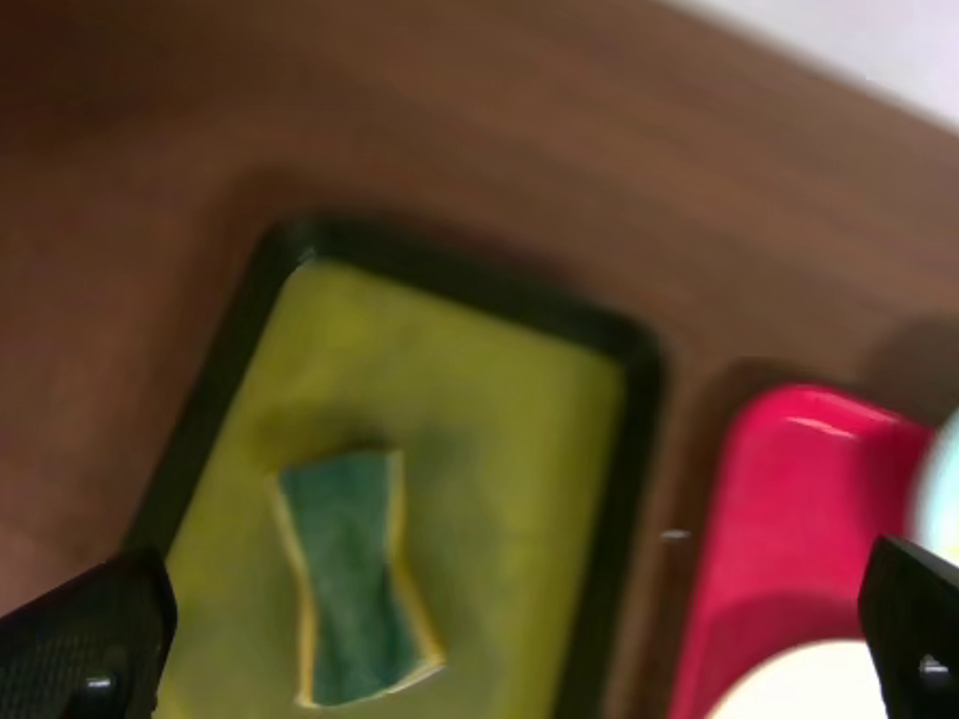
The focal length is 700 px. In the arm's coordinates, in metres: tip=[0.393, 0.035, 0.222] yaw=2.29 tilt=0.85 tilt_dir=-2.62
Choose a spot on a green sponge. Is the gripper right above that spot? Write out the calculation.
Green sponge: at (370, 644)
Going straight down, the gripper lands at: (410, 594)
Gap right in the picture ≈ -0.015 m
Gap up in the picture ≈ -0.019 m
Picture right, in the arm's axes = (cos(yaw), sin(yaw)) = (cos(2.29), sin(2.29)) = (-0.659, 0.752)
Picture up, in the arm's axes = (-sin(yaw), cos(yaw)) = (-0.752, -0.659)
Move = gap right · picture right + gap up · picture up = -0.015 · (-0.659, 0.752) + (-0.019) · (-0.752, -0.659) = (0.024, 0.001) m
Target = tip + move = (0.393, 0.035) + (0.024, 0.001) = (0.417, 0.036) m
Distance to move = √(0.024² + 0.001²) = 0.024 m
Lined up (within 0.02 m)? 0.024 ≥ 0.02, so no
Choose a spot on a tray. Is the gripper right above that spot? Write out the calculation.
Tray: at (826, 452)
Going straight down, the gripper lands at: (410, 594)
Gap right in the picture ≈ 0.213 m
Gap up in the picture ≈ 0.072 m
Picture right, in the arm's axes = (cos(yaw), sin(yaw)) = (cos(2.29), sin(2.29)) = (-0.659, 0.752)
Picture up, in the arm's axes = (-sin(yaw), cos(yaw)) = (-0.752, -0.659)
Move = gap right · picture right + gap up · picture up = 0.213 · (-0.659, 0.752) + 0.072 · (-0.752, -0.659) = (-0.195, 0.113) m
Target = tip + move = (0.393, 0.035) + (-0.195, 0.113) = (0.198, 0.148) m
Distance to move = √((-0.195)² + 0.113²) = 0.225 m
Lined up (within 0.02 m)? 0.225 ≥ 0.02, so no
